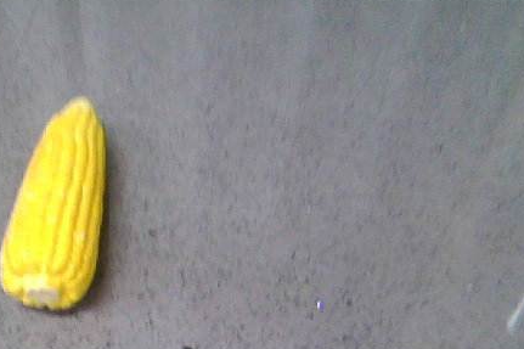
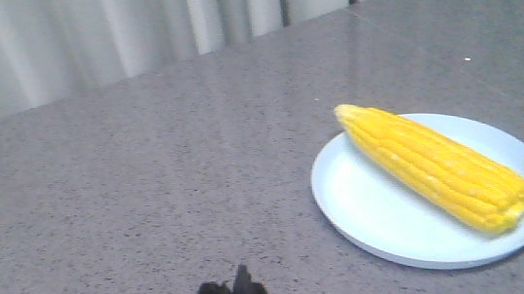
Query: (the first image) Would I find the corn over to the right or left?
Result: left
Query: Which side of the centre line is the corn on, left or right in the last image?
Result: right
